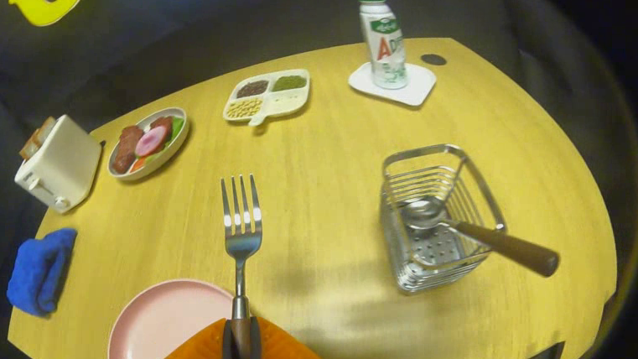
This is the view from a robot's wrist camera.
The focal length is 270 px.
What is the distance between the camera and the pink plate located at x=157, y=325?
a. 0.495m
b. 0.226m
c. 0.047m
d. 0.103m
b.
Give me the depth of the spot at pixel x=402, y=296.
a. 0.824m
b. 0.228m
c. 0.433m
b.
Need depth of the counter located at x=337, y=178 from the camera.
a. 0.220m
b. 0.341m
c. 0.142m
b.
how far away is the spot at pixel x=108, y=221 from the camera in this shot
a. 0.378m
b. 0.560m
a.
